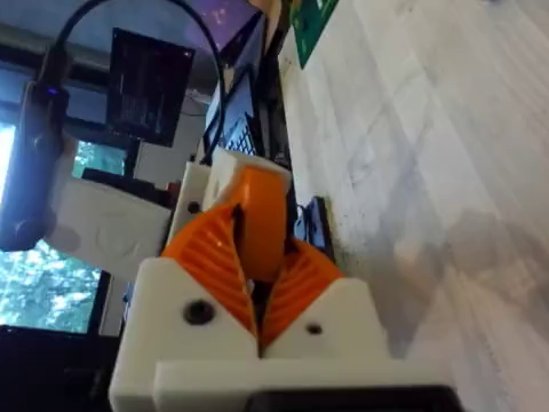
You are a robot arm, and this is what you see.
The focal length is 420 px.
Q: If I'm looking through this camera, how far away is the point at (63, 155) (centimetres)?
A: 29.6
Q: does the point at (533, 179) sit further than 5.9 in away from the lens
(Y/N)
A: Y
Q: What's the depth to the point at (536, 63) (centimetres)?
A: 27.3
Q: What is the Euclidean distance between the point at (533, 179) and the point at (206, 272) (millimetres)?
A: 212
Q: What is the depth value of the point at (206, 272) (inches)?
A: 6.3
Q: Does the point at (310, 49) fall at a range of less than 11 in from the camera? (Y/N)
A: N
